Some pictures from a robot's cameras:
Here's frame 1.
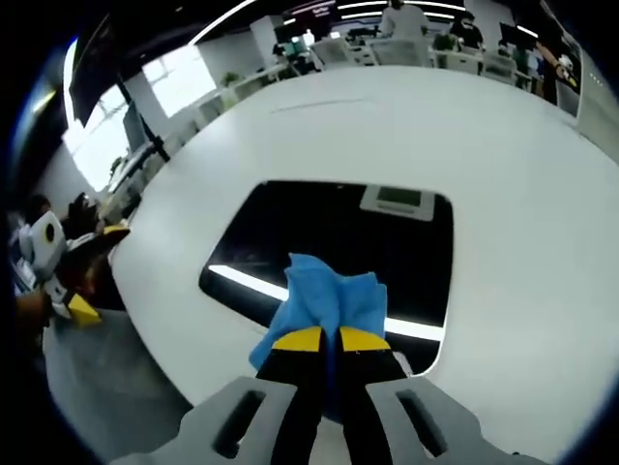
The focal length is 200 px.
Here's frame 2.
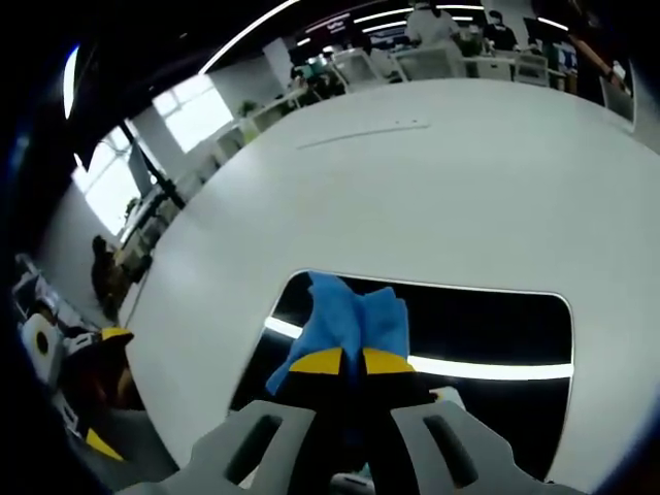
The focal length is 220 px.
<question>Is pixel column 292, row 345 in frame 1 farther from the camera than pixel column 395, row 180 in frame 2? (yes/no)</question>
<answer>No.</answer>
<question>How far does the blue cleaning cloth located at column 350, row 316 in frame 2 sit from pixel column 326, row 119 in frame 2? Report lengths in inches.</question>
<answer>24.4</answer>
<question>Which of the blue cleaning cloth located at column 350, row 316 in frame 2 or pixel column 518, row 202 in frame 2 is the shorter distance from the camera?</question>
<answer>blue cleaning cloth located at column 350, row 316 in frame 2</answer>
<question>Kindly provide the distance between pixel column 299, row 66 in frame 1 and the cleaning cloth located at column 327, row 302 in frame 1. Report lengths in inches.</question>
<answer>173.3</answer>
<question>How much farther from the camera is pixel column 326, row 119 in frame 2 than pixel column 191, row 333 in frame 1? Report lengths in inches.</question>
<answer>15.8</answer>
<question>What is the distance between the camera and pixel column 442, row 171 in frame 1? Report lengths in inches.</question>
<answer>7.5</answer>
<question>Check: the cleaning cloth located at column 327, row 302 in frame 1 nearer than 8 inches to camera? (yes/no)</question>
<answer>Yes.</answer>
